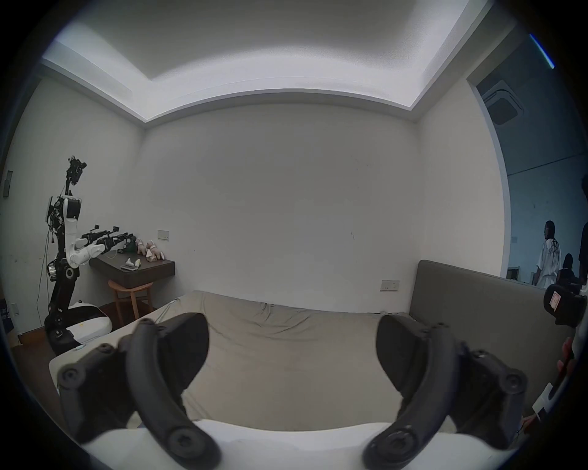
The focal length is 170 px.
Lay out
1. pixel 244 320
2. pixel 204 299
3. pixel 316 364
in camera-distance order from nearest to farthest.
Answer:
pixel 316 364 → pixel 244 320 → pixel 204 299

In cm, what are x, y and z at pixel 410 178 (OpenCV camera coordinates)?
(100.9, -49.9, 125.0)

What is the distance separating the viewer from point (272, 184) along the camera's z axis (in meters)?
1.364

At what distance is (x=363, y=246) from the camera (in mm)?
1308

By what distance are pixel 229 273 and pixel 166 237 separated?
80.9cm

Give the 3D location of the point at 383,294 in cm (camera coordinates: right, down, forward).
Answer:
(75.4, 49.5, 129.8)

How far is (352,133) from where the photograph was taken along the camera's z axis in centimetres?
129.8

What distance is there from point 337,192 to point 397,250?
2.296ft

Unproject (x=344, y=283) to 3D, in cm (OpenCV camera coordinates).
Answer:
(40.1, 38.5, 132.7)

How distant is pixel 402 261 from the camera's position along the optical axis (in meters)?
1.276

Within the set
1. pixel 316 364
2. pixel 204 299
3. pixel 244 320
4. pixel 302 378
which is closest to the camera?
pixel 302 378

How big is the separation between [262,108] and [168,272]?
180.7 centimetres

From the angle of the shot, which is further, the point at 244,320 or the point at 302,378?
the point at 244,320

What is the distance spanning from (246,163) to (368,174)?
3.373 ft

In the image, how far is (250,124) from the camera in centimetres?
137.3

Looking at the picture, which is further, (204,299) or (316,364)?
(204,299)

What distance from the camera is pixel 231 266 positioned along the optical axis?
55.14 inches

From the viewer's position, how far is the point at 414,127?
1.218 meters

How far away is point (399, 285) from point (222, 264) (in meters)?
1.534

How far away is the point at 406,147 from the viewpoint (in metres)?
1.243

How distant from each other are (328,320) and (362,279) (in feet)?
1.407

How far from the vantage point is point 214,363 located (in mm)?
606

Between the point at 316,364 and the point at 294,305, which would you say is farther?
the point at 294,305
